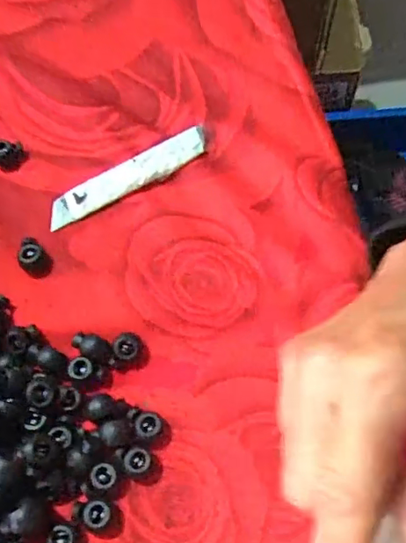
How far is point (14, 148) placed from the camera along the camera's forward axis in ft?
1.074

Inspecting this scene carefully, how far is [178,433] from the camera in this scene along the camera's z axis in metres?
0.264

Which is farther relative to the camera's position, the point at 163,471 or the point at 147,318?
the point at 147,318

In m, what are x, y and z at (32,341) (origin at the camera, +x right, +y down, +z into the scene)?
(-0.087, 0.035, 0.273)

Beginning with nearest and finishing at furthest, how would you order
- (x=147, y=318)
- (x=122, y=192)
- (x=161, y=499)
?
(x=161, y=499) → (x=147, y=318) → (x=122, y=192)

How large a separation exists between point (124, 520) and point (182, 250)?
0.140 metres

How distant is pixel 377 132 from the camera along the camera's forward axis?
0.670 metres

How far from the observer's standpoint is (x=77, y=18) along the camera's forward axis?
386 mm

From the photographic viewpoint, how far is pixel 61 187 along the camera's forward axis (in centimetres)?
32.6

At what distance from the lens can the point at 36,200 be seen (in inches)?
12.67

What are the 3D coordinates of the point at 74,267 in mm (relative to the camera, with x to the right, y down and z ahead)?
(-71, -2, 299)

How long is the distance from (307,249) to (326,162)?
64mm

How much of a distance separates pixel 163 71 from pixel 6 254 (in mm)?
161

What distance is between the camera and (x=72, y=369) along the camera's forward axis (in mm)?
268

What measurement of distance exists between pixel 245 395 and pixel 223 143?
0.499 ft

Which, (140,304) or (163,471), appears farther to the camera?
(140,304)

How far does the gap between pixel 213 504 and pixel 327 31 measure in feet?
2.957

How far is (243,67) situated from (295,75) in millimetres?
34

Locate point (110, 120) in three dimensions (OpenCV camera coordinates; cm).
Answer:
(-5.6, -9.1, 33.3)

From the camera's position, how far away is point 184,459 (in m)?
0.259

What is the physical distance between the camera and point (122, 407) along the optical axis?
267 millimetres

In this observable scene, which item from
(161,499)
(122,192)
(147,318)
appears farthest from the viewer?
(122,192)

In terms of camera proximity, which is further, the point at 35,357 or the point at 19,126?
the point at 19,126
